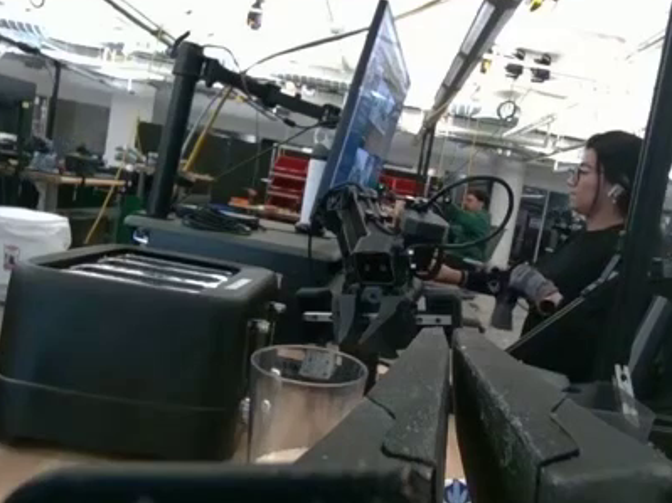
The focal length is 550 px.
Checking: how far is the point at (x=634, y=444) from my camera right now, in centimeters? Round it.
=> 6
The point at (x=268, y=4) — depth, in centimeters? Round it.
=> 504
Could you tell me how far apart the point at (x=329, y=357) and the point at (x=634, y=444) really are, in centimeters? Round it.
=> 38
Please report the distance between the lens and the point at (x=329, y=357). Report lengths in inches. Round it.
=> 17
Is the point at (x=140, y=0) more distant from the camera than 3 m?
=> yes
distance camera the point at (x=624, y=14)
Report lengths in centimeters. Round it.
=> 424
